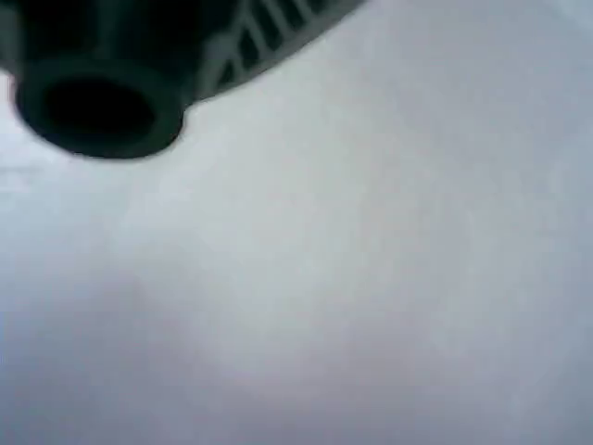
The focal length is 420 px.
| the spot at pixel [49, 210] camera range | 7.0 inches |
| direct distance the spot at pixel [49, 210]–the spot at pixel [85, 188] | 0.8 inches |
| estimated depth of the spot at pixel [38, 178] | 6.8 inches |
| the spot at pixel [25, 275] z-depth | 7.6 inches |
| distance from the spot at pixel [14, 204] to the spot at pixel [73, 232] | 1.0 inches |
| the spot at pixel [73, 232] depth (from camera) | 7.2 inches |
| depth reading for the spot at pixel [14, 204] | 7.0 inches |
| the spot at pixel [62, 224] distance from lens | 7.1 inches |
